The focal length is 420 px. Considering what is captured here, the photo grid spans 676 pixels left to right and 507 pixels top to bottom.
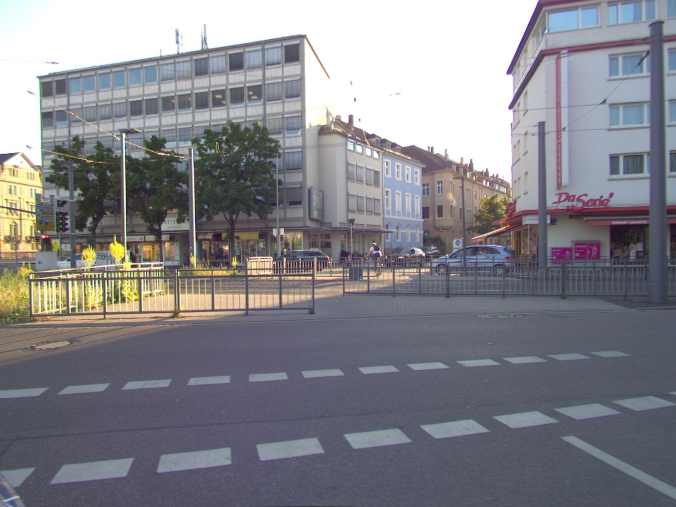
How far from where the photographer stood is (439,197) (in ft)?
214

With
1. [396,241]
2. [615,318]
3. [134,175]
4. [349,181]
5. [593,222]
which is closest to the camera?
[615,318]

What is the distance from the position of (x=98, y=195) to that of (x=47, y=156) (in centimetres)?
1441

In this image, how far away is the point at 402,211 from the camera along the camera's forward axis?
5315cm

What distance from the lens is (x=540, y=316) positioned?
27.2 ft

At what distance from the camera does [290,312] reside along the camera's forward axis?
880cm

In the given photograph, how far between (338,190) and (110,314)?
34190 millimetres

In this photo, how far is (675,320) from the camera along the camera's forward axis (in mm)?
8079

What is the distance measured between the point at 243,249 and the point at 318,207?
8.34 meters

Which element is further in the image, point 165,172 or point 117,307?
point 165,172

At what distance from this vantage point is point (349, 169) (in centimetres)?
4296

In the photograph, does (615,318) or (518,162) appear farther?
(518,162)

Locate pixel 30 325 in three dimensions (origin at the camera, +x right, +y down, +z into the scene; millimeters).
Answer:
(-5508, 1249, 7203)

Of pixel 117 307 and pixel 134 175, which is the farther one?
pixel 134 175

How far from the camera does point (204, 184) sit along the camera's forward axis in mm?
31878

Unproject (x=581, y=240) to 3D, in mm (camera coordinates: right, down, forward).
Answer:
(14341, -755, 25931)

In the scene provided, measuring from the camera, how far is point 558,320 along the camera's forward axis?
7.91 metres

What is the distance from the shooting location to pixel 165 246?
132ft

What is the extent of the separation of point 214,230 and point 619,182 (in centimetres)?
3092

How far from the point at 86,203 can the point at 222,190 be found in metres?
14.5

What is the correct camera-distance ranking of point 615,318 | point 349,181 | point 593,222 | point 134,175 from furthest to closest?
1. point 349,181
2. point 134,175
3. point 593,222
4. point 615,318

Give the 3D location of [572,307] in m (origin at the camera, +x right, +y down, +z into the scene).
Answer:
(5.05, 1.14, 9.47)

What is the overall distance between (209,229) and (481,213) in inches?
1734
